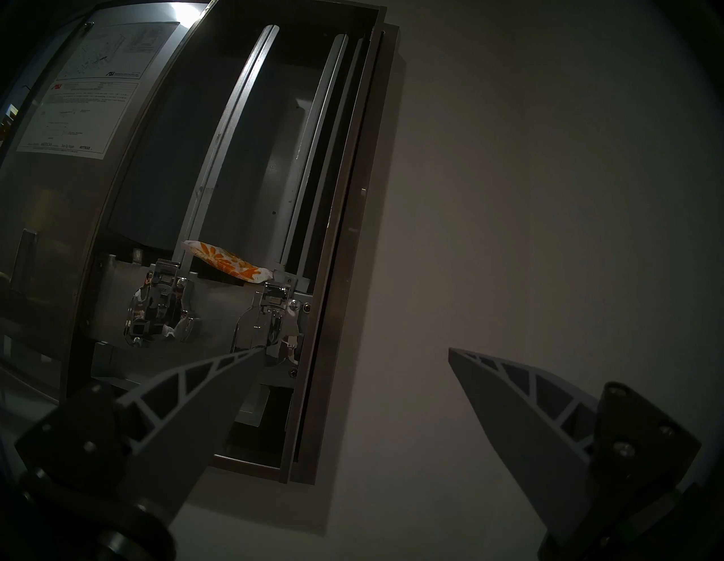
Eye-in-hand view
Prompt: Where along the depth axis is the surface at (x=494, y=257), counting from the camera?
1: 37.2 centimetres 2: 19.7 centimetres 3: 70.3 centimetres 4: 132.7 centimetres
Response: 1

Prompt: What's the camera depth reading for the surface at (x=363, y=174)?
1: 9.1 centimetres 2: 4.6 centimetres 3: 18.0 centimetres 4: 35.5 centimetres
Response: 4

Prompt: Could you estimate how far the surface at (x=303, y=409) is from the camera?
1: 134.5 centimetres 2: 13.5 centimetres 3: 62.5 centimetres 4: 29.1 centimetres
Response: 4

